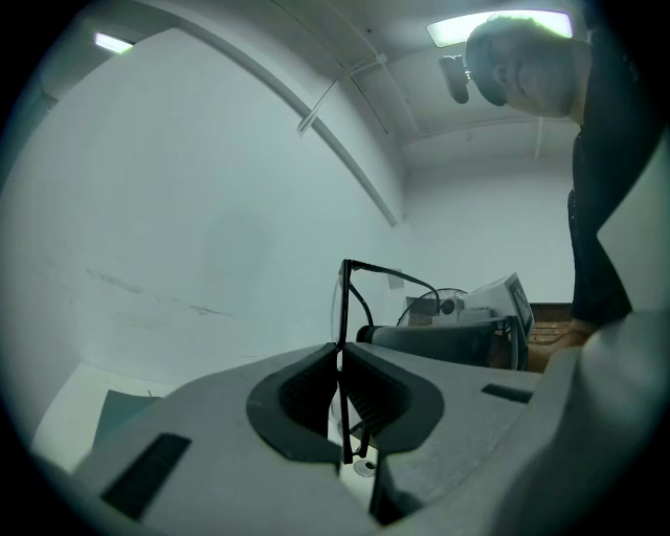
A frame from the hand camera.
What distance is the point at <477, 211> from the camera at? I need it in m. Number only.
1.27
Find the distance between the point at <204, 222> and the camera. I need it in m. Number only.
0.43
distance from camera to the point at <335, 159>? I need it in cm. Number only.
93
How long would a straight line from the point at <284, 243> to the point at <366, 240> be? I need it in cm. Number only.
72
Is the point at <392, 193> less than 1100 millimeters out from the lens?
no
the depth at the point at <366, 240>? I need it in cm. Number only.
121
